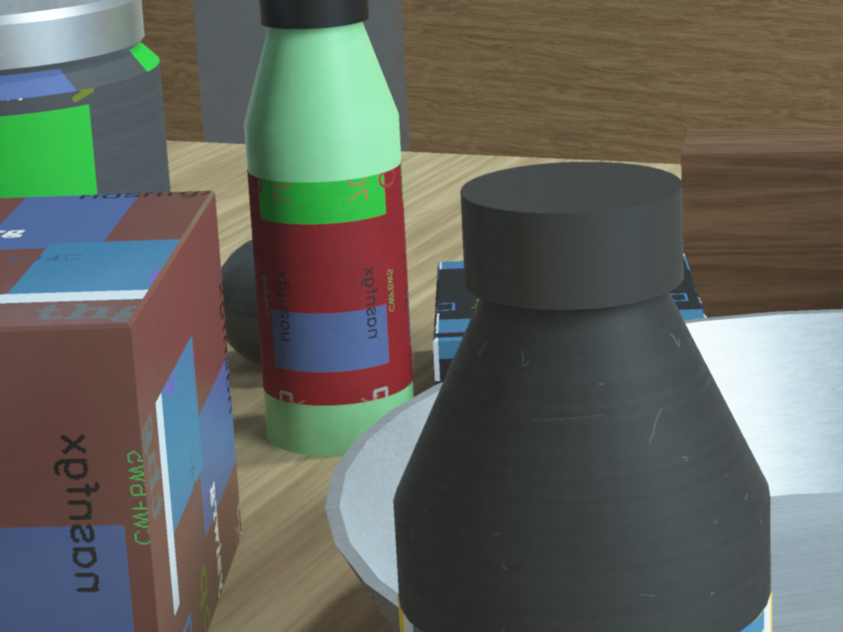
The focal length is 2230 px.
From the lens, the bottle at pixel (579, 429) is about 29.2 centimetres away.
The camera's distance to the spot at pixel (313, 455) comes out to 63.1 centimetres.
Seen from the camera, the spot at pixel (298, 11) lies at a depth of 60.0 centimetres.
